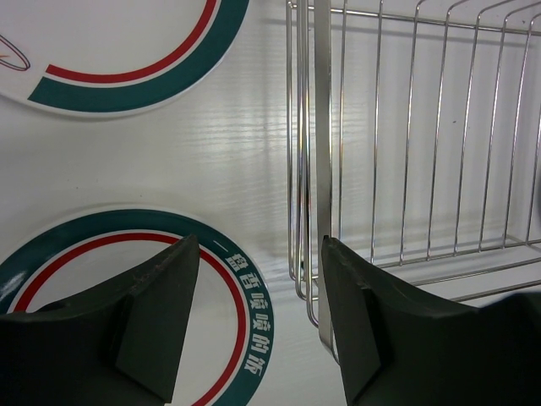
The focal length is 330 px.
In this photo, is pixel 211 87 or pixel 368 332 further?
pixel 211 87

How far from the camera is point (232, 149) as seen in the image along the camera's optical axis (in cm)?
24.4

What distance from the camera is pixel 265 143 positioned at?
251 millimetres

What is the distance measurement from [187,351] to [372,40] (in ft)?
0.938

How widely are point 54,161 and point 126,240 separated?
67mm

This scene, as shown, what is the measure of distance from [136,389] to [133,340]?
0.014 meters

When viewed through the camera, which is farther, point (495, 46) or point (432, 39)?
point (495, 46)

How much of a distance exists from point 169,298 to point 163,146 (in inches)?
5.68

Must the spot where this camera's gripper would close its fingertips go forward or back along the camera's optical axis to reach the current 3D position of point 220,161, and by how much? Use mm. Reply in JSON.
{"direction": "forward", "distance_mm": 93}

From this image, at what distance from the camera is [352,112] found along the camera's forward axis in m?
0.269

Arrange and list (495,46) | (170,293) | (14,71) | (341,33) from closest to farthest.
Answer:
(170,293) → (14,71) → (341,33) → (495,46)

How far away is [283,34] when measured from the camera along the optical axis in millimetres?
242

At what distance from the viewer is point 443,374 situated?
0.053 meters

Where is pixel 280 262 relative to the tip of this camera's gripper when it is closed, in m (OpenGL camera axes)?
(0.012, -0.030, -0.121)

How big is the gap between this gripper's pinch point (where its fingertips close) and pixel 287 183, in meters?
0.118

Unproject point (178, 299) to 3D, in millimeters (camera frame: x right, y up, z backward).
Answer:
(-35, -35, -122)

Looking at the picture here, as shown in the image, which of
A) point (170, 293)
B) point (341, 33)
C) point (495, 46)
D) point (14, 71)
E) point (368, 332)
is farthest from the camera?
point (495, 46)

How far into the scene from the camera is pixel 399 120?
0.931 feet

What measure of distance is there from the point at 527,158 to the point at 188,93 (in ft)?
1.113

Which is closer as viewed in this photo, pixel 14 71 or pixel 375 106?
pixel 14 71

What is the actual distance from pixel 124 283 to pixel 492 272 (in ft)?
1.244

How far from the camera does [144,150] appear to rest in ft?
0.741

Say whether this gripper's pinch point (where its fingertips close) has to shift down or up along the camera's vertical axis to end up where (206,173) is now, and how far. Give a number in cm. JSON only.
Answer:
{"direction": "up", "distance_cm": 4.0}

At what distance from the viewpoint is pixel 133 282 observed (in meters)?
0.093

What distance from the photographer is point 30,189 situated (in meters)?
0.208

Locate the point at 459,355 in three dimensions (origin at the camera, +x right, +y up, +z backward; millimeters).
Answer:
(27, -22, -48)

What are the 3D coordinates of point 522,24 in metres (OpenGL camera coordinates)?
(0.234, 0.168, -0.309)
